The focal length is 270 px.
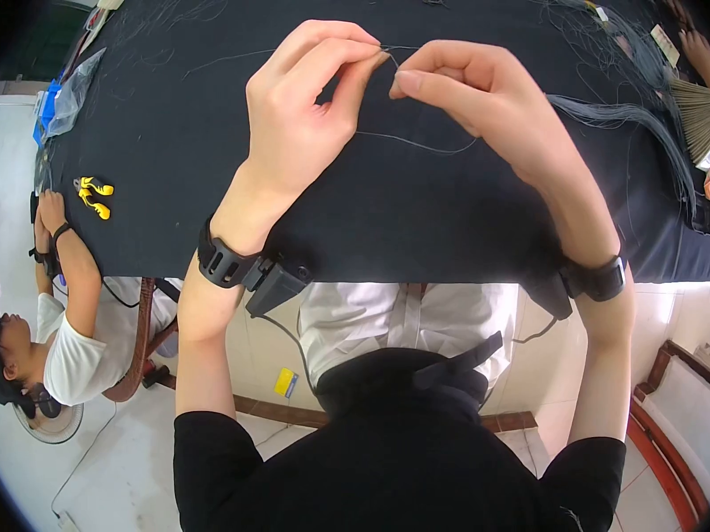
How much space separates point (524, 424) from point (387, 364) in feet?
3.00

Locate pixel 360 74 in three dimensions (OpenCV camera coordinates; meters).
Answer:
(0.002, -0.104, 0.121)

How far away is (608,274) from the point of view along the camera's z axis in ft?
0.45

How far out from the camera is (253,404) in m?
1.17

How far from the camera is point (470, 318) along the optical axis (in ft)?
1.31

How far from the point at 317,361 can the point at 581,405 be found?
0.39 m

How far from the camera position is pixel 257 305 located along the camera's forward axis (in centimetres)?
22.5

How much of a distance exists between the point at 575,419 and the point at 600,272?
147 millimetres

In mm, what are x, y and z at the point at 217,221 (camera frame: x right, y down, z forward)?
(-103, -34, 184)

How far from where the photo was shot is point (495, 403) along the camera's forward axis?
36.30 inches

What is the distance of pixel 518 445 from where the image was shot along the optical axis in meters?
0.73

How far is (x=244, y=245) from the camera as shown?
183mm

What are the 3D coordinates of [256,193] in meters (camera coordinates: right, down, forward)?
(-0.062, -0.046, 0.160)

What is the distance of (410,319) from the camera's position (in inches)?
16.77

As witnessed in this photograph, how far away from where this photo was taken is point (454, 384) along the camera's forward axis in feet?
1.19
